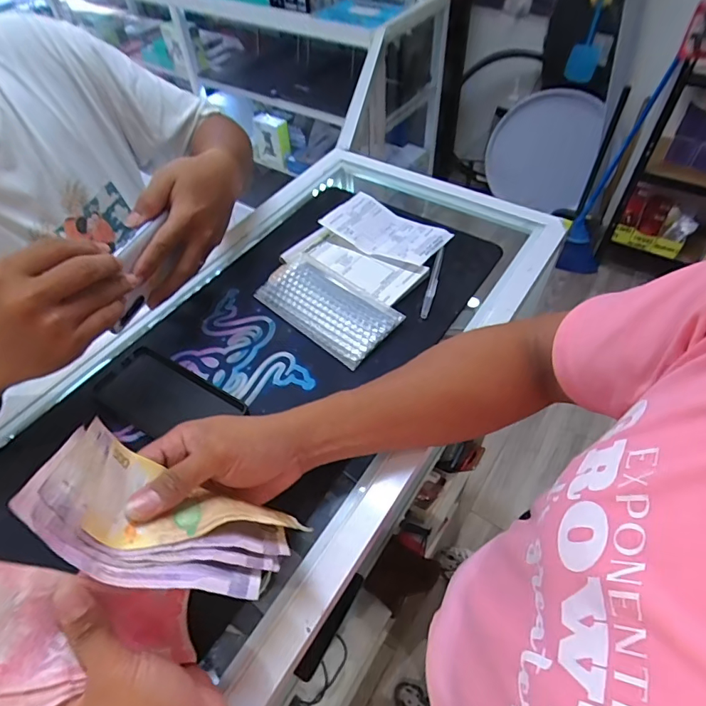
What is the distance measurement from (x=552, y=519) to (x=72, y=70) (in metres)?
0.647

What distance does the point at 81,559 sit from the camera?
26.0 centimetres

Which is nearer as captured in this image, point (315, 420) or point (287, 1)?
point (315, 420)

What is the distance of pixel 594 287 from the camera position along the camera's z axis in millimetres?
2021

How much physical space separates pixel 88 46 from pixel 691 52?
177.6 cm

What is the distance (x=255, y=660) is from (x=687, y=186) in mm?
2029

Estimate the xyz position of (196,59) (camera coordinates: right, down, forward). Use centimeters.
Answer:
(-48.0, -89.7, 138.1)

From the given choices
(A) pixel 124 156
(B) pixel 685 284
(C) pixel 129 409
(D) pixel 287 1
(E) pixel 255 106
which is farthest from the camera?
(E) pixel 255 106

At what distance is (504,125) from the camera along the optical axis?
7.460ft

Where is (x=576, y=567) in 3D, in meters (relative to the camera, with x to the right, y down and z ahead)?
(0.114, 0.109, 0.230)

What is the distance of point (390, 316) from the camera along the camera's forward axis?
20.06 inches

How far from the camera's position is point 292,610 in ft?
1.150

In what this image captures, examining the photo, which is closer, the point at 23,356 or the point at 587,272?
the point at 23,356

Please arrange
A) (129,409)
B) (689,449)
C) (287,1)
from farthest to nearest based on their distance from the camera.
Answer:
1. (287,1)
2. (129,409)
3. (689,449)

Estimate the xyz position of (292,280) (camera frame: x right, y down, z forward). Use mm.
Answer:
(-72, -88, 544)

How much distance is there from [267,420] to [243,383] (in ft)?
0.436

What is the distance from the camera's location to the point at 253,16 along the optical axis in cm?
120.5

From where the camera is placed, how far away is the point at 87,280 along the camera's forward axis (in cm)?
35.1

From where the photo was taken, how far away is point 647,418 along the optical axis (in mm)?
247

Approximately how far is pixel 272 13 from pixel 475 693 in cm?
139.1

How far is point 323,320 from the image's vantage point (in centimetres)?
50.8

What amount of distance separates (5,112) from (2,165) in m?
0.054

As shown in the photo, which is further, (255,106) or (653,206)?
(653,206)
